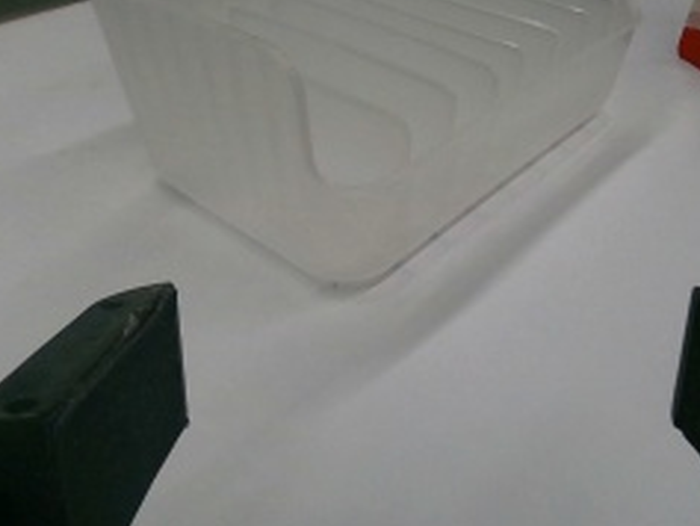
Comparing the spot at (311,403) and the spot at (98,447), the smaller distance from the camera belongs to the spot at (98,447).
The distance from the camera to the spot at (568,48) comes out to 28.5 cm.
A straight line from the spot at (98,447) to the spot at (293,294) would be 16.9 cm long.
